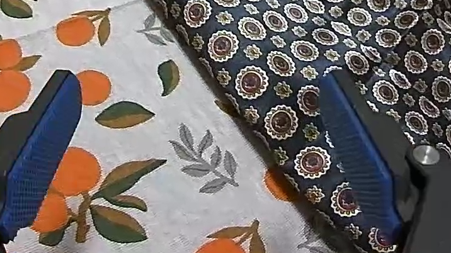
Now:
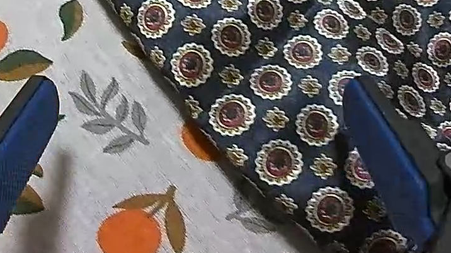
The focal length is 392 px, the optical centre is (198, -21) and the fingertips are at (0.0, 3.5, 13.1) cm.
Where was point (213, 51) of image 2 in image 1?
[298, 112]
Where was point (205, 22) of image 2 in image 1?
[292, 88]
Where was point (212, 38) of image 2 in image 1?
[297, 101]
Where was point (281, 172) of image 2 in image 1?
[350, 207]
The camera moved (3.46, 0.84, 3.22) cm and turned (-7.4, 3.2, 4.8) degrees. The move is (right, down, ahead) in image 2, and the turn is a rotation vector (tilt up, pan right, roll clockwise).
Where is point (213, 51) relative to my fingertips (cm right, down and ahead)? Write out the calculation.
In image 1: (298, 112)
Lens distortion: too large to triangulate
Depth ≈ 14.8 cm
Right of the camera = (x − centre x) × depth / focal length = (213 − 198) × 14.8 / 392 = 0.6 cm
Down from the camera = (y − centre y) × depth / focal length = (51 − (-21)) × 14.8 / 392 = 2.7 cm
From the fingertips = (right, down, depth) − fingertips = (0.6, 2.7, 14.8) − (0.0, 3.5, 13.1) = (0.6, -0.8, 1.7) cm
Would the fingertips close on that exact spot? no
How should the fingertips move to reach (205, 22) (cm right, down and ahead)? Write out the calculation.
In image 1: (292, 88)
Lens distortion: too large to triangulate
Depth ≈ 15.4 cm
Right of the camera = (x − centre x) × depth / focal length = (205 − 198) × 15.4 / 392 = 0.3 cm
Down from the camera = (y − centre y) × depth / focal length = (22 − (-21)) × 15.4 / 392 = 1.7 cm
From the fingertips = (right, down, depth) − fingertips = (0.3, 1.7, 15.4) − (0.0, 3.5, 13.1) = (0.3, -1.8, 2.3) cm
Would the fingertips close on that exact spot? no
